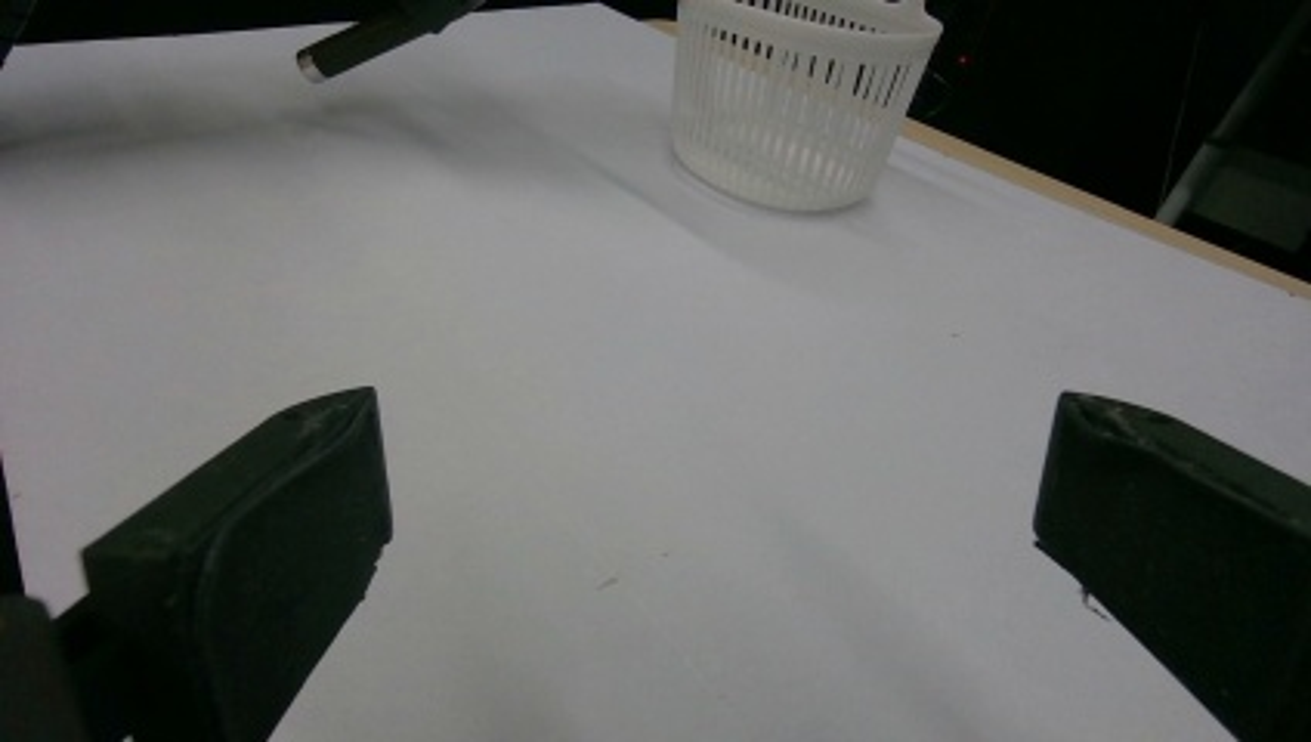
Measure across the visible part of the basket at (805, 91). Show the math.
True size ≈ 12.5 cm
Edges: (672, 106), (907, 106)
Size in pixels = 907 − 672 = 235 px
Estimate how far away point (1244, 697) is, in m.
0.066
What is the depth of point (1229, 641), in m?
0.067
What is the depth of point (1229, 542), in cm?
6.5
